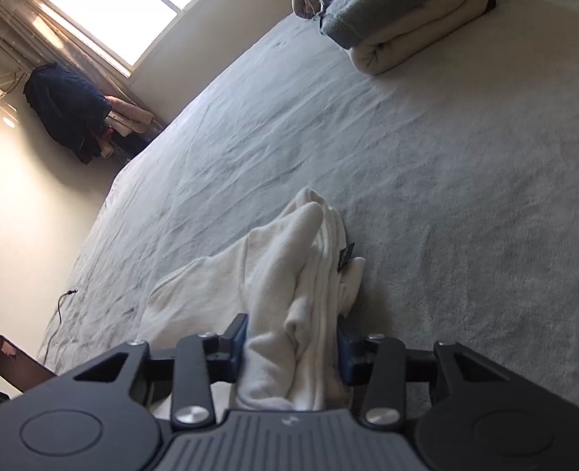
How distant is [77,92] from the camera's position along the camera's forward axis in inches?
77.53

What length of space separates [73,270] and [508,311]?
163.0cm

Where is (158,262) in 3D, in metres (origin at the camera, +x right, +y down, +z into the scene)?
(-0.196, 0.040, 0.460)

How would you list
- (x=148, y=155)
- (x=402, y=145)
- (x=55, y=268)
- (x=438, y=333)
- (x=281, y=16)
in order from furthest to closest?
(x=281, y=16) > (x=55, y=268) > (x=148, y=155) > (x=402, y=145) > (x=438, y=333)

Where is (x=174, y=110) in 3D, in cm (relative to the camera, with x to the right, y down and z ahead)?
(-98.9, -108.3, 254.7)

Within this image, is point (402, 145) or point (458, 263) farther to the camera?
point (402, 145)

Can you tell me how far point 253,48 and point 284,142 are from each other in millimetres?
1089

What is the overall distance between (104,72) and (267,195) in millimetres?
2769

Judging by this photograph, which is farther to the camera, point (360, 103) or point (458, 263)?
point (360, 103)

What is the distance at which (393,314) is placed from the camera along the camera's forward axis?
16.1 centimetres

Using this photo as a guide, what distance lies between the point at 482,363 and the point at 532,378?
2.42 inches

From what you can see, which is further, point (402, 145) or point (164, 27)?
point (164, 27)

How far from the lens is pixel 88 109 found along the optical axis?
2.050 metres

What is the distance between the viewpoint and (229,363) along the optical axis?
9.1cm

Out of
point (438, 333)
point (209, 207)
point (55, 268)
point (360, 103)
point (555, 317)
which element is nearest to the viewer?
point (555, 317)

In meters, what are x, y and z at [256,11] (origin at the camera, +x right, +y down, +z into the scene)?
(-0.248, -1.706, 2.040)

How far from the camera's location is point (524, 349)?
0.341 feet

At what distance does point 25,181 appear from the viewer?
1799mm

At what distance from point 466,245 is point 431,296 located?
3.3 centimetres

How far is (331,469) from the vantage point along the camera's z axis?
4.2 cm

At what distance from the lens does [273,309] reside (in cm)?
11.8

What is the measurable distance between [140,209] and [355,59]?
68.3cm

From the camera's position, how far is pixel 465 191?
17.0 centimetres
